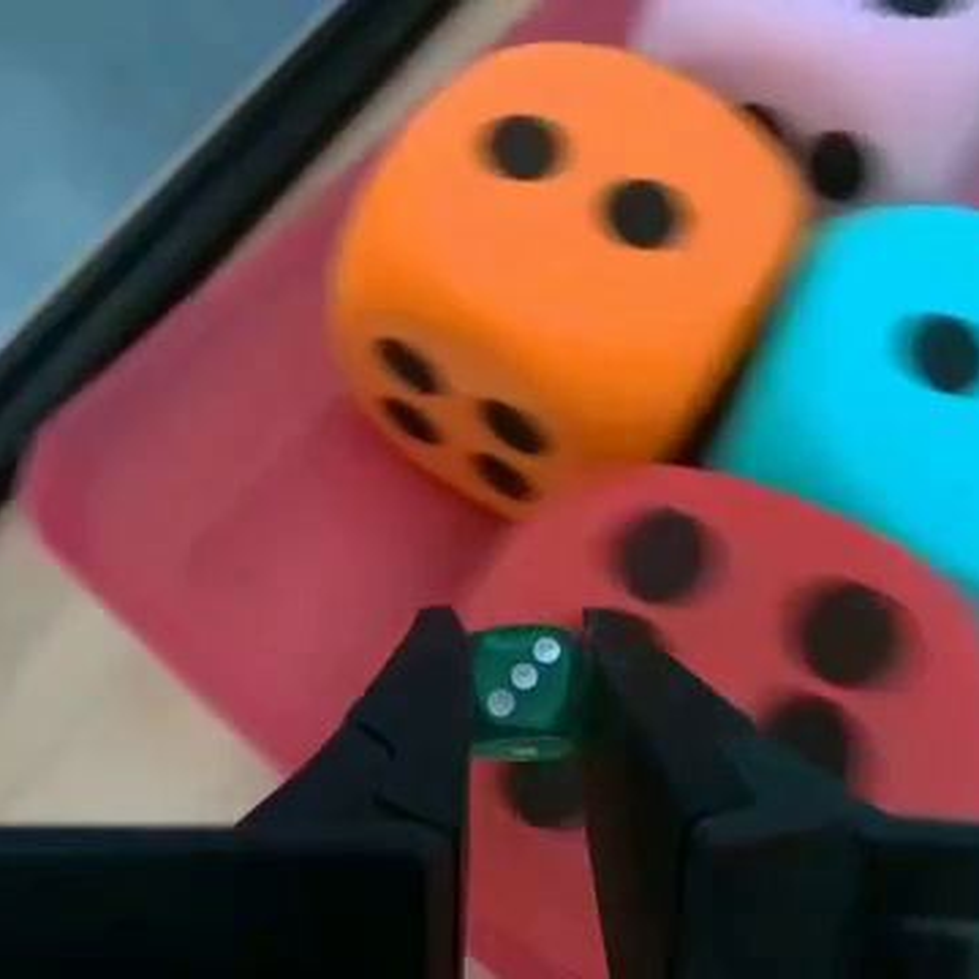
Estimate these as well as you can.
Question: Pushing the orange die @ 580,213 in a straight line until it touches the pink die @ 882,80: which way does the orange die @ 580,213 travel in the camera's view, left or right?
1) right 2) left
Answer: 1

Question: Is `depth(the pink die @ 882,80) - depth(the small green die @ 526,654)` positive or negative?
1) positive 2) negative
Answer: 1

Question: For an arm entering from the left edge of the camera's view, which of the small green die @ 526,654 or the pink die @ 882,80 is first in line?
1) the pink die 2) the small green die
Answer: 2

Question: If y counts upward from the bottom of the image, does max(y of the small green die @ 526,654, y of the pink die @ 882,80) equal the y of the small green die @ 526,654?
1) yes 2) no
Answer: 2

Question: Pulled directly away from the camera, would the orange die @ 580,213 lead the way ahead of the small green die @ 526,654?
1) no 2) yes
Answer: 2

